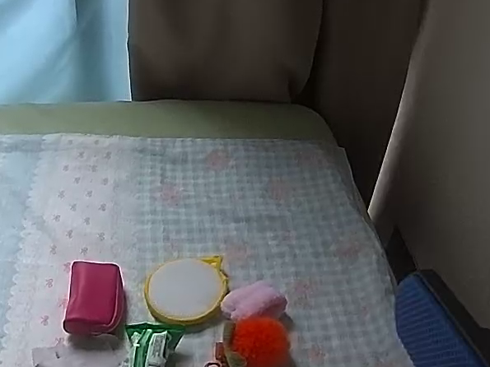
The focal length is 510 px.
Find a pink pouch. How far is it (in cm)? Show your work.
Position in the image: (97, 302)
Opposite edges: (68, 297), (125, 301)
Span in the image = √((125 - 68)² + (301 - 297)²) = 57 px
Actual span ≈ 7.3 cm
Depth = focal length × actual span / span in the image = 510 × 7.3 / 57 = 65.3 cm
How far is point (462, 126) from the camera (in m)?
0.75
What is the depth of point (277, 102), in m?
1.05
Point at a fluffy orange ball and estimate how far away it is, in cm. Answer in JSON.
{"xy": [258, 339], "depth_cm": 53.8}
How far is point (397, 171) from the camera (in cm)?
99.8
